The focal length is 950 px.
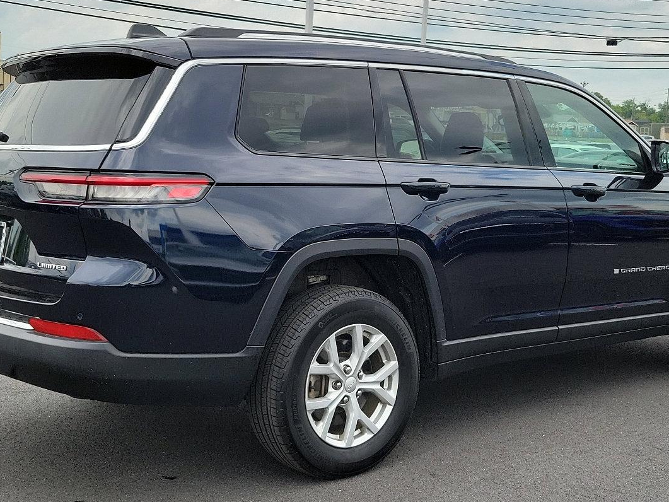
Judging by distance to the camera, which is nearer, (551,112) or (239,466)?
(239,466)

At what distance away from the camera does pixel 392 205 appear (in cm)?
415

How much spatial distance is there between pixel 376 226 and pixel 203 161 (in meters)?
0.83

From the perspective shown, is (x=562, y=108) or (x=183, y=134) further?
(x=562, y=108)

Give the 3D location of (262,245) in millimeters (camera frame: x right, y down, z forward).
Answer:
(-280, -21, 3716)

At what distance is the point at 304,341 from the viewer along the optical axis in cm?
383

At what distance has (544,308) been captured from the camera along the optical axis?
4.82m

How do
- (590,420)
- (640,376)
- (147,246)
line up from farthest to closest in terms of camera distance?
(640,376) > (590,420) > (147,246)

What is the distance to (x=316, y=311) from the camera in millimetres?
3873

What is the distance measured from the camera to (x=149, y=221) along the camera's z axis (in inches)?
139

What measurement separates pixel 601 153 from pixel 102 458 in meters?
3.09

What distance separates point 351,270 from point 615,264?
1.70 metres

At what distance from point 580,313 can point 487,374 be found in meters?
1.10

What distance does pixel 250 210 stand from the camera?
371cm

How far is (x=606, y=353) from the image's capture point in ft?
21.8

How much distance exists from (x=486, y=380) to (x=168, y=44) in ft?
9.93

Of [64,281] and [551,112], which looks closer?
[64,281]

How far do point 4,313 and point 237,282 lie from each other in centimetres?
98

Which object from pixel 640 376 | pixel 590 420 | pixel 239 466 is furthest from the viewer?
pixel 640 376

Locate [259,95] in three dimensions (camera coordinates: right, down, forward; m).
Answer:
(-0.31, -0.64, 3.94)

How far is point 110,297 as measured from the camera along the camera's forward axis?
139 inches

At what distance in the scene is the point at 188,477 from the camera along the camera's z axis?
13.4 ft

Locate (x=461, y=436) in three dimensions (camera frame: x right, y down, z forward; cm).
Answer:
(63, 92, 469)
